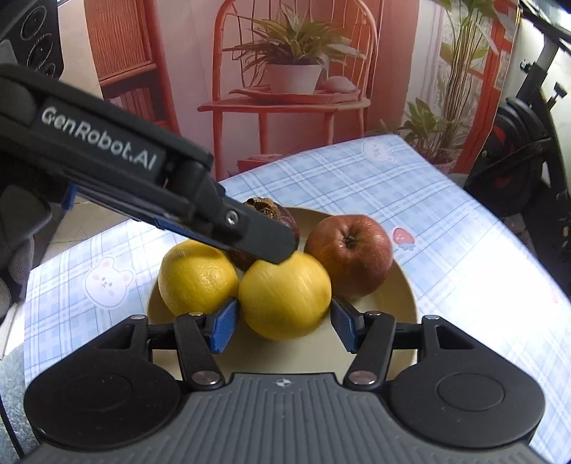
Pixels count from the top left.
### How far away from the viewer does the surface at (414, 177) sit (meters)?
0.320 meters

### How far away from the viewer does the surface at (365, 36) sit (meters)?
0.503 meters

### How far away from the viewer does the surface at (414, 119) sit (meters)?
0.674 meters

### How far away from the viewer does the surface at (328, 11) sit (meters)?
0.453 meters

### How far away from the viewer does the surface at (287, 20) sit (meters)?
0.468 meters

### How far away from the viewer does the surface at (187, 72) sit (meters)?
0.537 meters

